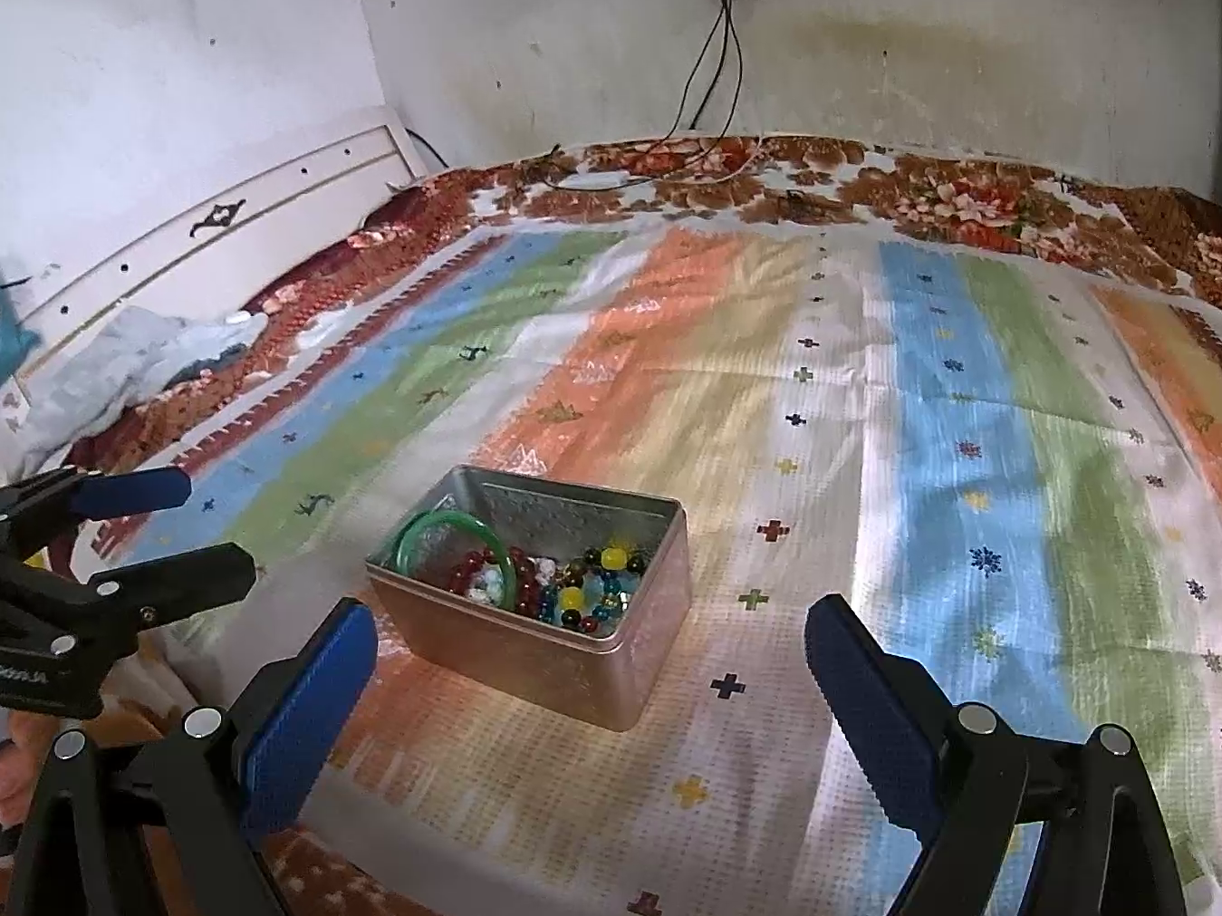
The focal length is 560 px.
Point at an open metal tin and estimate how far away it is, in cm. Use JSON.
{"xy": [547, 670], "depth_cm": 22.7}
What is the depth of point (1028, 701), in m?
0.20
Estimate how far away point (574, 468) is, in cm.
40.2
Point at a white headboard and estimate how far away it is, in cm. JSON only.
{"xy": [238, 236], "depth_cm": 89.8}
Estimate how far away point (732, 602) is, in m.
0.29
